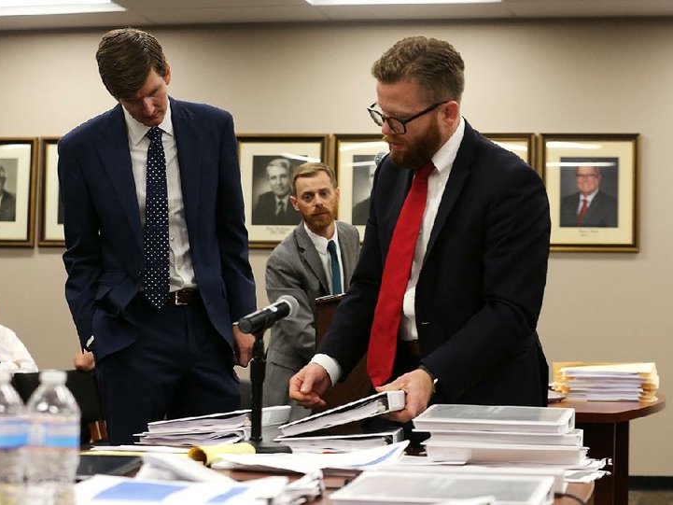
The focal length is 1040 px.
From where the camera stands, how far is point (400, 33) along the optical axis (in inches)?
266

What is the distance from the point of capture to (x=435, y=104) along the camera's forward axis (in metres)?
2.51

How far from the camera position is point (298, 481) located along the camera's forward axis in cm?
159

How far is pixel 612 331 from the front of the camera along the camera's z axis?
658 centimetres

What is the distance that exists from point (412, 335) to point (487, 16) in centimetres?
446

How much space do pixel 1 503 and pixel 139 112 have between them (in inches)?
67.7

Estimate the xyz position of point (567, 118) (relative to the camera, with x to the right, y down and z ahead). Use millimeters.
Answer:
(1469, -856, 6620)

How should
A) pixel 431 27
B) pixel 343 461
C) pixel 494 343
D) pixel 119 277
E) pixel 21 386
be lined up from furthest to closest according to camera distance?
pixel 431 27
pixel 21 386
pixel 119 277
pixel 494 343
pixel 343 461

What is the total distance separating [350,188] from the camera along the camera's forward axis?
671 centimetres

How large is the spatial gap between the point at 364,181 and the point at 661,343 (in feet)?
7.01

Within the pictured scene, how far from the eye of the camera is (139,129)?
2.97m

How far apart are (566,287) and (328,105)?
1.93 m

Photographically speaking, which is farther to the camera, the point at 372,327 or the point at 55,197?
the point at 55,197

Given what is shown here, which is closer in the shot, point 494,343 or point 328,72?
point 494,343

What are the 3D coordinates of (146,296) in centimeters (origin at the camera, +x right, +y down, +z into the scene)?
(-52, 12, 284)

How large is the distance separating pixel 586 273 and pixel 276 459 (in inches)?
198

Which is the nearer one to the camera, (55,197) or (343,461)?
(343,461)

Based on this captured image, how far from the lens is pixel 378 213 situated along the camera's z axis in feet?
8.88

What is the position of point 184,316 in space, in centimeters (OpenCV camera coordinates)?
(-42, 18, 287)

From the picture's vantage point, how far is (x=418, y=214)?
2.55 metres

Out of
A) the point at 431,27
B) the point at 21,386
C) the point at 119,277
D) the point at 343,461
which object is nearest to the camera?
the point at 343,461

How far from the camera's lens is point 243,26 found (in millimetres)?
6840

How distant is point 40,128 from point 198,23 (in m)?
1.30
